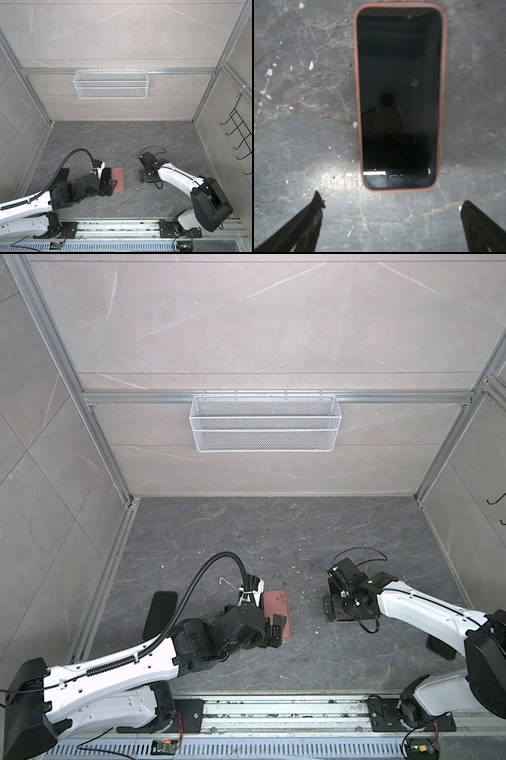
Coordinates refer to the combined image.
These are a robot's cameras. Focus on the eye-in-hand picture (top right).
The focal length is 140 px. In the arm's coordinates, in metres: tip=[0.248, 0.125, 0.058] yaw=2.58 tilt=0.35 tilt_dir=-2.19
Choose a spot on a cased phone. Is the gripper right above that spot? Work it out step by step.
Cased phone: pixel (399, 96)
Going straight down, the gripper lands at: (389, 173)
Gap right in the picture ~ 0.010 m
Gap up in the picture ~ 0.071 m
Picture right, in the arm's axes = (cos(yaw), sin(yaw)) = (cos(2.58), sin(2.58)) = (-0.846, 0.533)
Picture up, in the arm's axes = (-sin(yaw), cos(yaw)) = (-0.533, -0.846)
Move = gap right * picture right + gap up * picture up = 0.010 * (-0.846, 0.533) + 0.071 * (-0.533, -0.846) = (-0.046, -0.055) m
Goal = tip + move = (0.248, 0.125) + (-0.046, -0.055) = (0.202, 0.070) m
Distance to move = sqrt((-0.046)**2 + (-0.055)**2) = 0.072 m
Lined up (within 0.02 m)? 0.072 >= 0.02, so no
